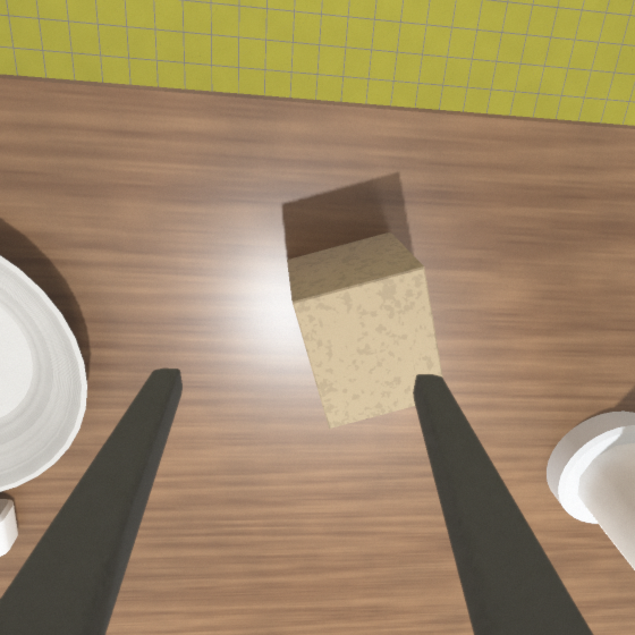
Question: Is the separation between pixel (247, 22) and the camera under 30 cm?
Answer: No

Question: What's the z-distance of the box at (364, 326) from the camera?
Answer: From the viewpoint of this photo, the box at (364, 326) is 23.3 cm away.

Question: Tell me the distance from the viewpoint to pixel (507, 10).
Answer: Measured from the camera, pixel (507, 10) is 85.8 cm away.

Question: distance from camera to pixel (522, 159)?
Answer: As far as I can tell, pixel (522, 159) is 27.9 cm from the camera.

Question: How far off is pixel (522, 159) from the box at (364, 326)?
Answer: The distance separating the box at (364, 326) and pixel (522, 159) is roughly 14.0 cm.

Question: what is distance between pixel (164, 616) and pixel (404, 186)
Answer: Measured point to point, pixel (164, 616) and pixel (404, 186) are 37.7 cm apart.

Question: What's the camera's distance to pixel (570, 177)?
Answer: Pixel (570, 177) has a depth from the camera of 28.5 cm.

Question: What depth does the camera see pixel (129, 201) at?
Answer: The estimated depth of pixel (129, 201) from the camera is 26.8 cm.

